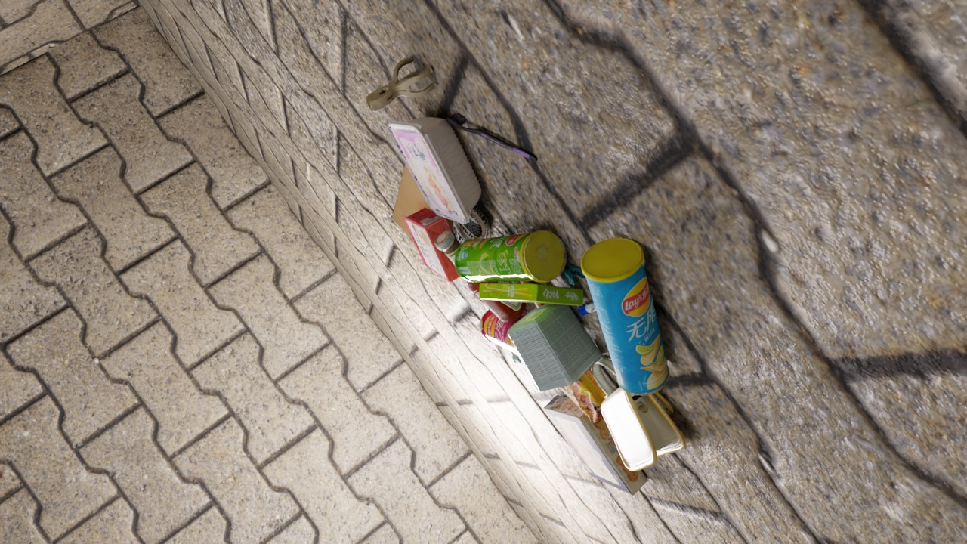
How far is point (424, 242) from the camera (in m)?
1.218
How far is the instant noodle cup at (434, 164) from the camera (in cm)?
107.6
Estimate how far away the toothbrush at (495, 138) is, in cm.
92.7
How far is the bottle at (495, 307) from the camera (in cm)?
117.5
